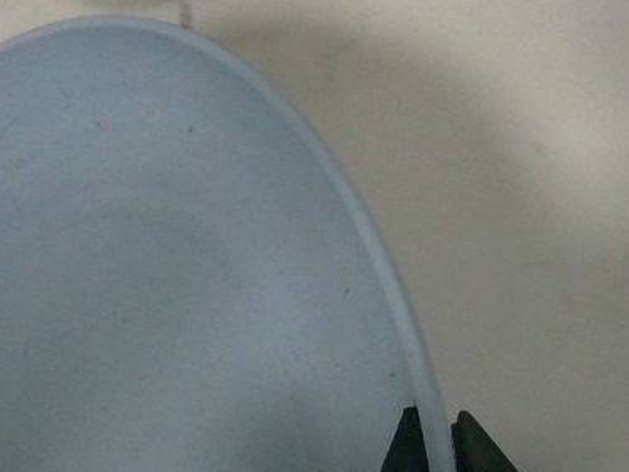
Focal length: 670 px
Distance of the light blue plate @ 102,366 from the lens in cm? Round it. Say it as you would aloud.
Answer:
sixteen centimetres
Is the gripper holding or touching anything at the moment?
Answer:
It seems to be gripping the rim of the light blue-grey dish.
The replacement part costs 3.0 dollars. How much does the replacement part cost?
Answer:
3.0 dollars
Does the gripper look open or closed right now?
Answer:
Nearly closed, around the rim
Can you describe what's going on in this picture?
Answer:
A round, light blue-grey dish with a raised rim and small dark specks fills the left side of the view, resting on a pale cream surface. Two dark, pointed gripper fingers reach in from the bottom, one on each side of the rim. The dish casts a soft shadow to its right.
